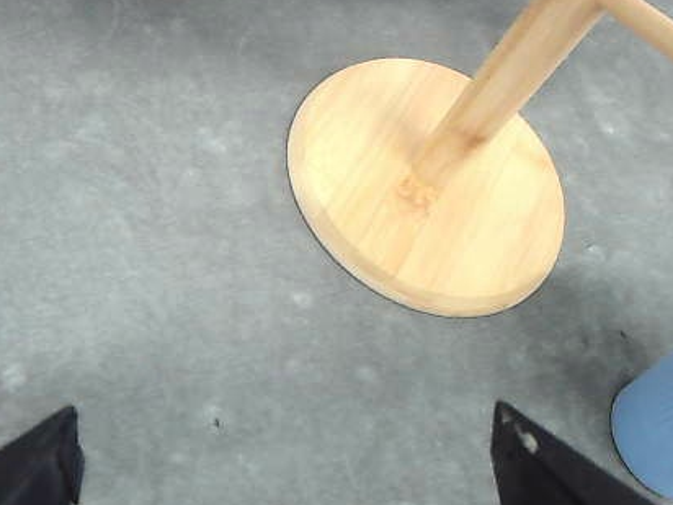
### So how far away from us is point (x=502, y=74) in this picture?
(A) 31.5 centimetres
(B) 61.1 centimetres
A

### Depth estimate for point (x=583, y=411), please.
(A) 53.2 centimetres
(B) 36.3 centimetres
B

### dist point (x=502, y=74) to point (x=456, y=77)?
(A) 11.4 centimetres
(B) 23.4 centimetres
A

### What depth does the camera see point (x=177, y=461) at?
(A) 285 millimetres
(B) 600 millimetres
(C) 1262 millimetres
A

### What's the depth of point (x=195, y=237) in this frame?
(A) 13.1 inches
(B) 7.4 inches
A

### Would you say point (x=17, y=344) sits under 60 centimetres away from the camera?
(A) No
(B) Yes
B

